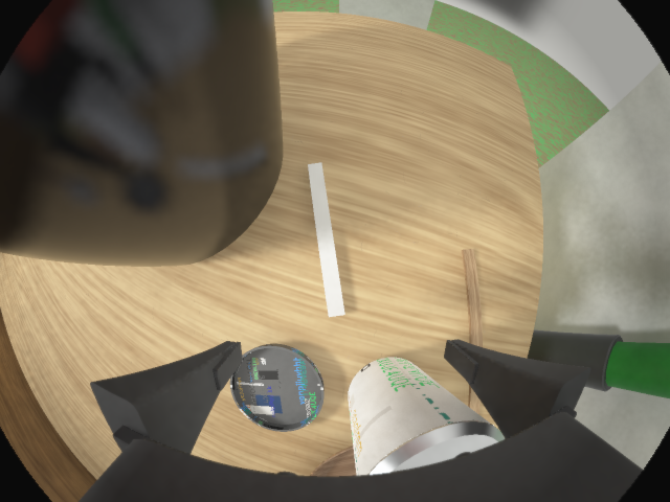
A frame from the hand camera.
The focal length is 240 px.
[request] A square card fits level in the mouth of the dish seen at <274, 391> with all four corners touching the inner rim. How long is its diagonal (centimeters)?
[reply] 7.5 centimeters.
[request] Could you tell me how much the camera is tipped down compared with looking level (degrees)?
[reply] 78 deg.
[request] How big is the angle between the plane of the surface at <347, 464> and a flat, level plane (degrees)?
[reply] 0 deg.
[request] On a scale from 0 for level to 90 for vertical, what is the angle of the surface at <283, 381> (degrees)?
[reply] 0 deg.
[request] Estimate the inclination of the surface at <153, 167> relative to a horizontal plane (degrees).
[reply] 85 deg.
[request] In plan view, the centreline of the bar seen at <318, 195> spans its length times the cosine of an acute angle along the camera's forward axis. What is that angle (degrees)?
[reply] 6 deg.
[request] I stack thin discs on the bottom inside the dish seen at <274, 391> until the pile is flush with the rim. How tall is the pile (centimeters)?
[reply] 0.9 centimeters.
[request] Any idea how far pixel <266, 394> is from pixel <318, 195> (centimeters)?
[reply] 17.8 centimeters.
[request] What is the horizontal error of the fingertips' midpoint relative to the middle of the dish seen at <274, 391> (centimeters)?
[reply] 7.3 centimeters.
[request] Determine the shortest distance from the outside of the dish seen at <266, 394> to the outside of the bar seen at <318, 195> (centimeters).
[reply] 3.7 centimeters.
